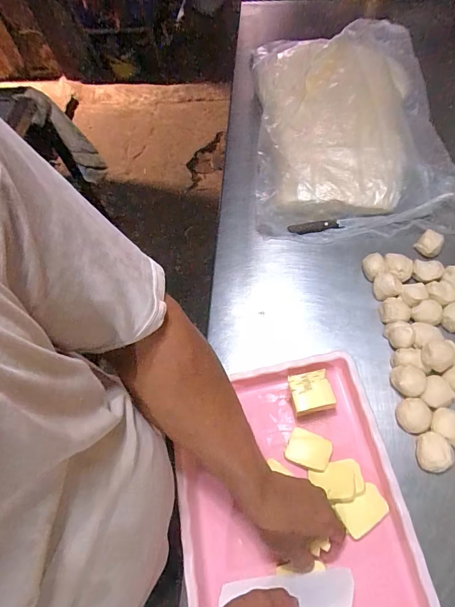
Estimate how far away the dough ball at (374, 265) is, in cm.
62.2
